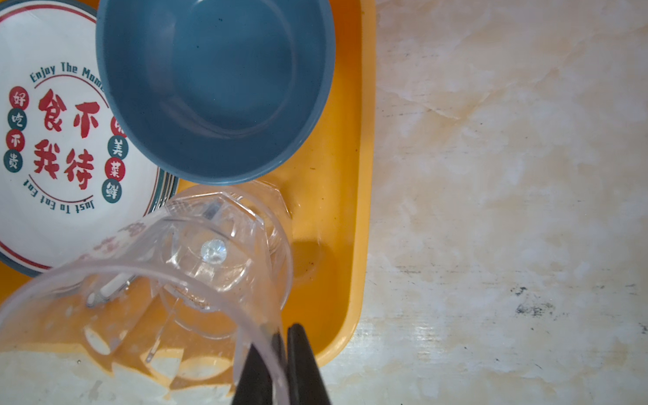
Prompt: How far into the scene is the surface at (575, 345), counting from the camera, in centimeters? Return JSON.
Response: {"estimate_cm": 26.4}

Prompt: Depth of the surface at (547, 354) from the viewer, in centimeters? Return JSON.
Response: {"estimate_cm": 26.5}

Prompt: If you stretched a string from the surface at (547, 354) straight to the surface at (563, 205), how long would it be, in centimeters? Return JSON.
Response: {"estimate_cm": 10.8}

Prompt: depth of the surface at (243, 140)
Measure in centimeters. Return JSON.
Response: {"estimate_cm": 16.3}

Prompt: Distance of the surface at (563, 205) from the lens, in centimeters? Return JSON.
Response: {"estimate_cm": 24.5}

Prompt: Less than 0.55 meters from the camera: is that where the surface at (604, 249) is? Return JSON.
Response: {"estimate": true}

